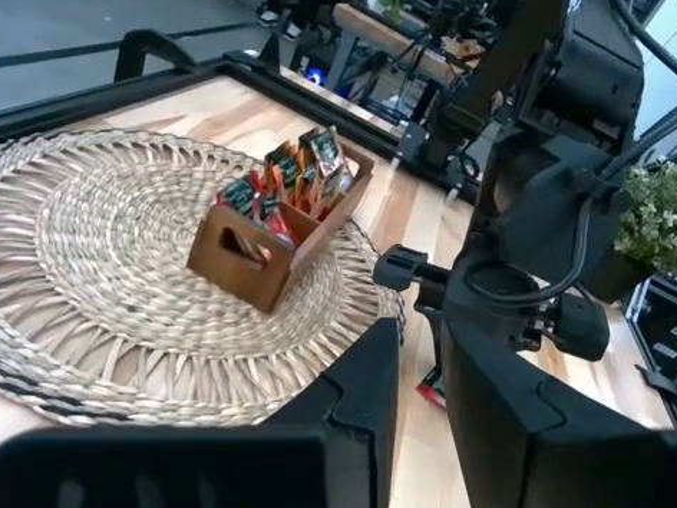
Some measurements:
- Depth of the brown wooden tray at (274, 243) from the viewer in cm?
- 35.0 centimetres.
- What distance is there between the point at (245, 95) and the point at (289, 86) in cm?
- 9.9 centimetres.
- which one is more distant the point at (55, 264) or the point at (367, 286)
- The point at (367, 286).
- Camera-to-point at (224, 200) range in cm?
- 37.0 centimetres.
